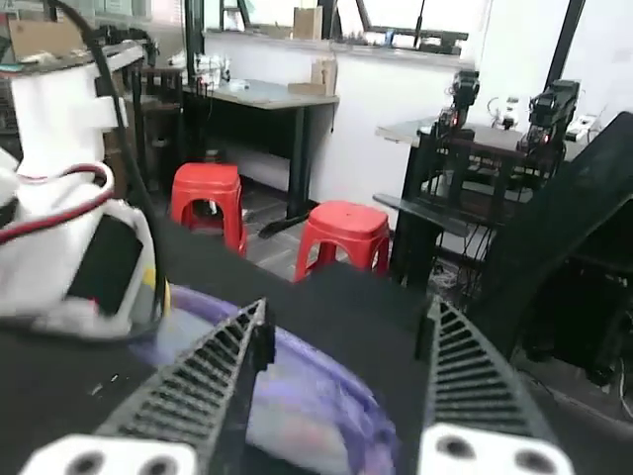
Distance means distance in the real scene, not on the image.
Prompt: How far is the spot at pixel x=64, y=407 from the spot at pixel x=373, y=99?
Response: 2.13 metres

Prompt: From this vantage point, how far off is the spot at pixel x=345, y=139?
Response: 2.42 metres

Prompt: Distance of the spot at pixel x=48, y=404 from the lens?
Response: 0.34 metres

Prompt: Is the separation between the spot at pixel x=64, y=407 and the camera under 0.6 metres? Return a boolean.
Response: true

Prompt: whats closer to the camera the spot at pixel x=187, y=77 or the spot at pixel x=77, y=360
Response: the spot at pixel x=77, y=360

